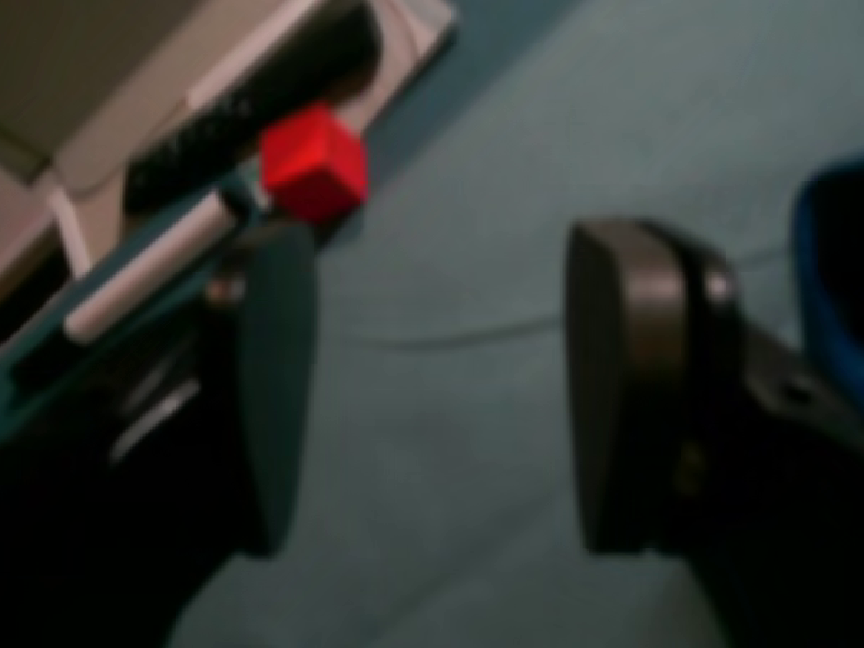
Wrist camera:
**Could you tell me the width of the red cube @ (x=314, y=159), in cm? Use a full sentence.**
From the image, the width of the red cube @ (x=314, y=159) is estimated at 4.2 cm.

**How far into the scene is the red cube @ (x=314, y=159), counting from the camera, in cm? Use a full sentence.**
The red cube @ (x=314, y=159) sits 28.4 cm from the camera.

